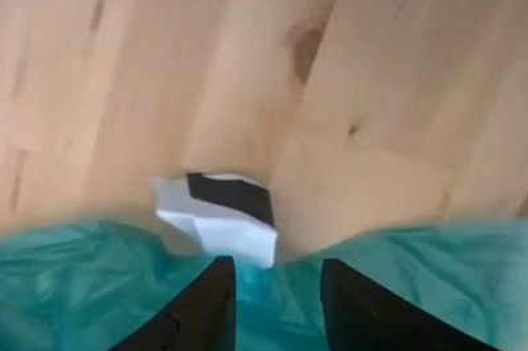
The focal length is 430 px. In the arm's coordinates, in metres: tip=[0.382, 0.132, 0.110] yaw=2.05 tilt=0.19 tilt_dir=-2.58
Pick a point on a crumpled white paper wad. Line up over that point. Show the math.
Crumpled white paper wad: pixel (219, 215)
Going straight down, the gripper lands at: (274, 223)
Gap right in the picture ≈ -0.024 m
Gap up in the picture ≈ 0.004 m
Picture right, in the arm's axes = (cos(yaw), sin(yaw)) = (cos(2.05), sin(2.05)) = (-0.461, 0.887)
Picture up, in the arm's axes = (-sin(yaw), cos(yaw)) = (-0.887, -0.461)
Move = gap right * picture right + gap up * picture up = -0.024 * (-0.461, 0.887) + 0.004 * (-0.887, -0.461) = (0.008, -0.023) m
Goal = tip + move = (0.382, 0.132) + (0.008, -0.023) = (0.390, 0.109) m
Length of the move = sqrt(0.008^2 + (-0.023)^2) = 0.024 m
Lined up before moving (within 0.02 m)? 0.024 >= 0.02, so no
